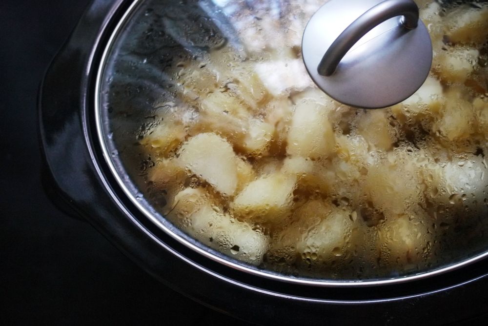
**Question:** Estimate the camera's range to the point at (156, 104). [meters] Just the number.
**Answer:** 0.287

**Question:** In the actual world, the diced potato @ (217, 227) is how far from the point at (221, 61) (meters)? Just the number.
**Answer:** 0.081

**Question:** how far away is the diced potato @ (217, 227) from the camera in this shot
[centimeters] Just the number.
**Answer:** 27.1

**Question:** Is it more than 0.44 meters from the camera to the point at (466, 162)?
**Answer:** No

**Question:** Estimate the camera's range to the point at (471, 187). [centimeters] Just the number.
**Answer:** 26.8

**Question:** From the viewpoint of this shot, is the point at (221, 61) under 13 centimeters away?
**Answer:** No

